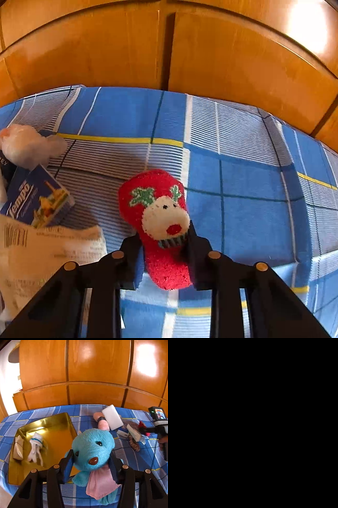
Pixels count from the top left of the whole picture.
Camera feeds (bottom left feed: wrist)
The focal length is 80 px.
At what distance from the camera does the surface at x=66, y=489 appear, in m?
0.153m.
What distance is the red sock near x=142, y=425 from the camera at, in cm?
28.5cm.
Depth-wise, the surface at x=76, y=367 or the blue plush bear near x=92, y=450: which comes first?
The blue plush bear near x=92, y=450.
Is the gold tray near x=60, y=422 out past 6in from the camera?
Yep.
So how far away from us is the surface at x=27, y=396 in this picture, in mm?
476mm.
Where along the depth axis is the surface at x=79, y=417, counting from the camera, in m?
0.395m.
